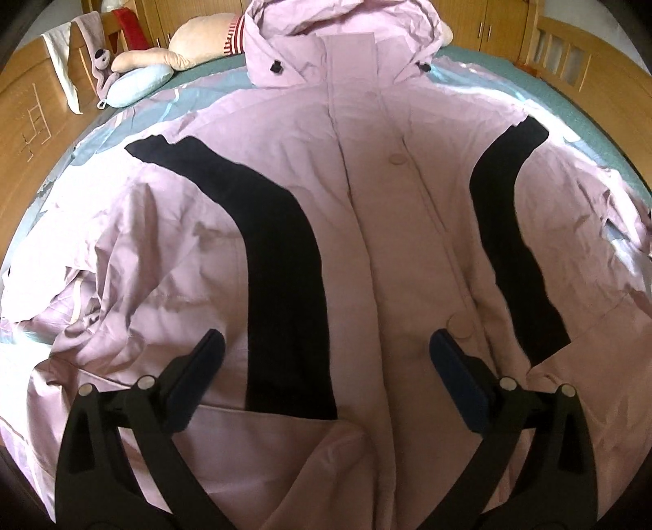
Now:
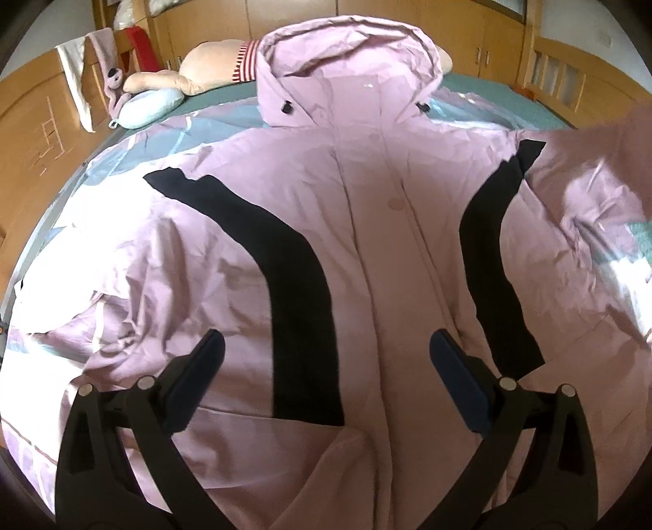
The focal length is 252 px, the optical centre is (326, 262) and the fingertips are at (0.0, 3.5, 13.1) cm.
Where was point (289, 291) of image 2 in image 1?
[271, 254]
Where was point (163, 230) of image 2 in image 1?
[137, 196]
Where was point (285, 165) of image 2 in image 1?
[273, 122]
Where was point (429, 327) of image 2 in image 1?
[439, 297]
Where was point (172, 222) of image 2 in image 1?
[148, 186]
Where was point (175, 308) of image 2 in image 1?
[143, 279]
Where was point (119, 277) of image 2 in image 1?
[90, 250]
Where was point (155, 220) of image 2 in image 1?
[131, 186]
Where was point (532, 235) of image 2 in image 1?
[549, 198]
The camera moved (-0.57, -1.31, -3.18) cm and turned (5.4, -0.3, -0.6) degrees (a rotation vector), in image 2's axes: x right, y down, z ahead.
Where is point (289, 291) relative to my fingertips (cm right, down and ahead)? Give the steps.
In image 1: (271, 254)
Lens distortion: small
Without the rotation = (271, 254) rotated by (-5.4, 0.3, 0.6) degrees = (272, 277)
Shift in x = 272 - 289 = -17 px
Pixels from centre = 272 - 326 = -54 px
Depth = (focal length × move right - pixels from centre × move ahead) / shift = (252 × (-0.57) - (-54) × (-3.18)) / (-17) = (-143.64 - 171.72) / (-17) = -315.36 / (-17) = 18.6 cm
Right of the camera = (x - centre x) × depth / focal length = (289 - 326) × 18.6 / 252 = -2.7 cm
Down from the camera = (y - centre y) × depth / focal length = (291 - 262) × 18.6 / 252 = 2.1 cm
From the fingertips = (right, down, depth) - fingertips = (-2.7, 2.1, 18.6) - (0.0, 3.5, 13.1) = (-2.7, -1.4, 5.5) cm
If I closed now, would that point be between the fingertips? no
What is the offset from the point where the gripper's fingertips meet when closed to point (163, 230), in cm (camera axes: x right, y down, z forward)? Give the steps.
In image 1: (137, 196)
Lens distortion: too large to triangulate
Estimated depth ≈ 20.9 cm
Right of the camera ≈ -16.0 cm
Down from the camera ≈ -3.1 cm
From the fingertips = (right, down, depth) - fingertips = (-16.0, -3.1, 20.9) - (0.0, 3.5, 13.1) = (-16.0, -6.6, 7.8) cm
If I closed now, would that point be between the fingertips? no
